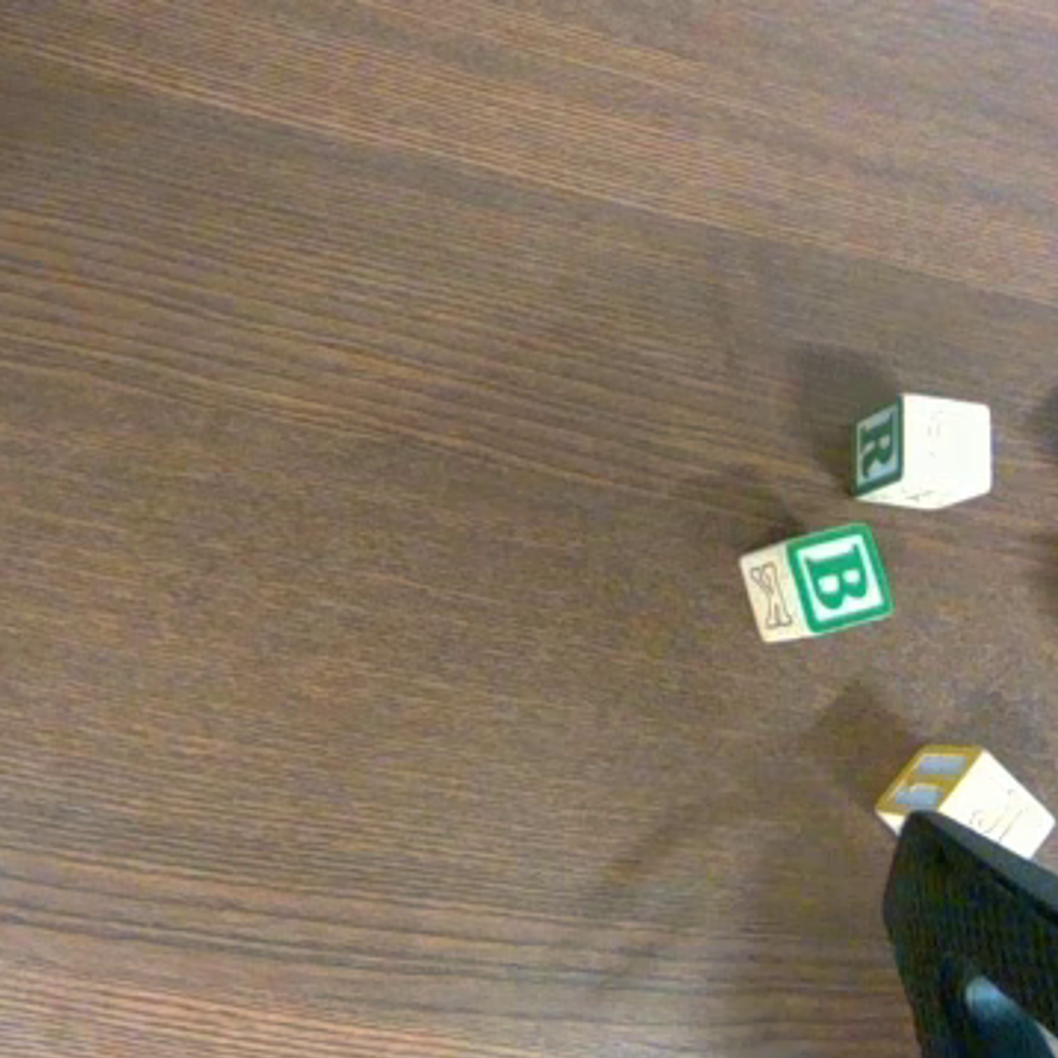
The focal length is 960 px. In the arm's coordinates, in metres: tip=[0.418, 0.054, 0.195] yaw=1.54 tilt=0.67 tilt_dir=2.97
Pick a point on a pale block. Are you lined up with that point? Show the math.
Pale block: pixel (958, 784)
Going straight down, the gripper lands at: (344, 782)
Error right in the picture ≈ 0.183 m
Error up in the picture ≈ 0.001 m
Picture right, in the arm's axes = (cos(yaw), sin(yaw)) = (cos(1.54), sin(1.54)) = (0.031, 1.000)
Picture up, in the arm's axes = (-sin(yaw), cos(yaw)) = (-1.000, 0.031)
Move = error right * picture right + error up * picture up = 0.183 * (0.031, 1.000) + 0.001 * (-1.000, 0.031) = (0.005, 0.183) m
Goal = tip + move = (0.418, 0.054) + (0.005, 0.183) = (0.423, 0.237) m
Length of the move = sqrt(0.005^2 + 0.183^2) = 0.183 m
Lined up (within 0.02 m)? 0.183 >= 0.02, so no
